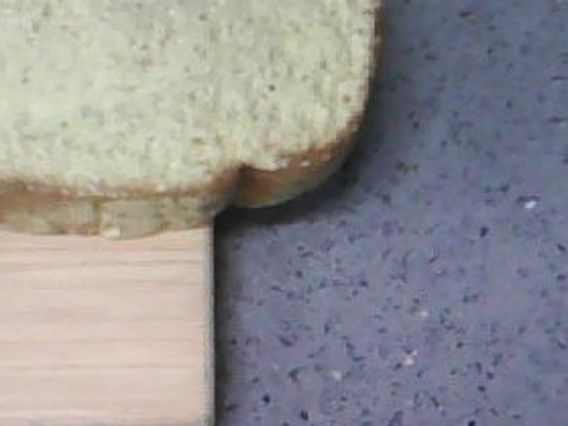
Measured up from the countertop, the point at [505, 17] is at 0.0 cm.
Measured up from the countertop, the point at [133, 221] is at 2.4 cm.
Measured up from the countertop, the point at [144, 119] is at 3.3 cm.
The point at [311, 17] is 3.3 cm above the countertop.
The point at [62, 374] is 1.6 cm above the countertop.
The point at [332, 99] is 3.2 cm above the countertop.
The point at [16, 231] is 1.5 cm above the countertop.
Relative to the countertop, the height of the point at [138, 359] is 1.6 cm.
